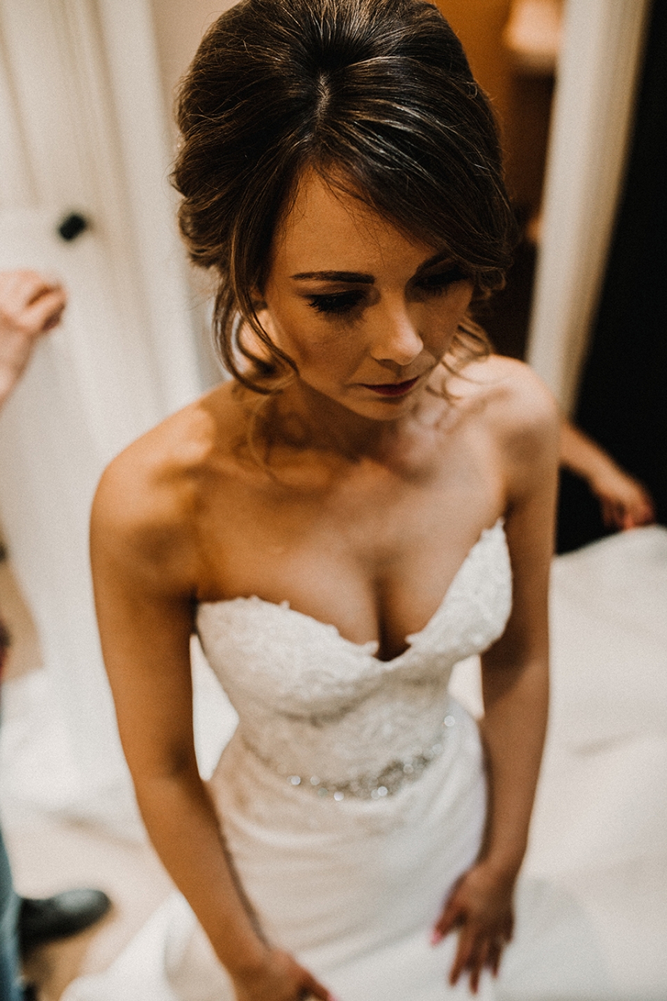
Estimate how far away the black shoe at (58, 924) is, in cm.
143.0
